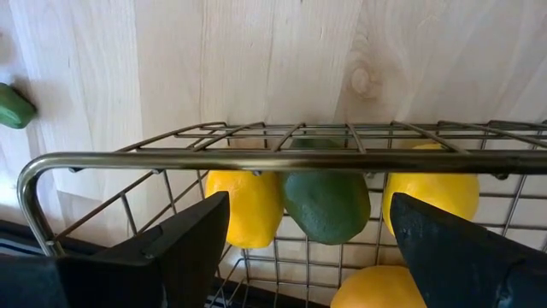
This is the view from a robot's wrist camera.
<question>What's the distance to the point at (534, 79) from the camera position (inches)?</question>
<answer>6.3</answer>
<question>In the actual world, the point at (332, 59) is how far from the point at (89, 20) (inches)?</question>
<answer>6.6</answer>
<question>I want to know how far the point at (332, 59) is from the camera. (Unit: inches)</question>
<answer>6.8</answer>
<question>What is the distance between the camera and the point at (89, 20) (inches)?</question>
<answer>7.4</answer>
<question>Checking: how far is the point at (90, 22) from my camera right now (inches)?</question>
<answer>7.4</answer>
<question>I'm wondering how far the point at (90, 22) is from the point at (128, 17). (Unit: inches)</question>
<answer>1.2</answer>
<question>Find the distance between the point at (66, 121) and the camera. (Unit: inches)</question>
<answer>8.9</answer>
